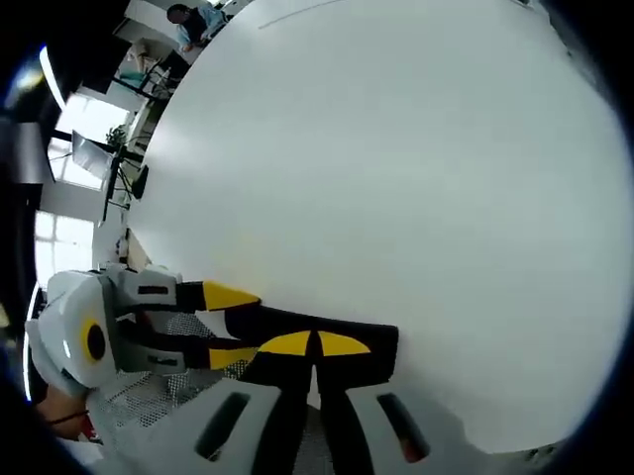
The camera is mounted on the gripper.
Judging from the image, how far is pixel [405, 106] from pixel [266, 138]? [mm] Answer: around 143 mm
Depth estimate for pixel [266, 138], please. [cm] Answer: around 20.2 cm
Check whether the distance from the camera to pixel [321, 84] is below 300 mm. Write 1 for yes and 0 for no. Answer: 1
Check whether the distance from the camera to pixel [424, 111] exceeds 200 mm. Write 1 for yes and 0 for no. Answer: 0
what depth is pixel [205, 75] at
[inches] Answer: around 14.3 in
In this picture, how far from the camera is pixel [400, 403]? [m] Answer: around 0.047 m
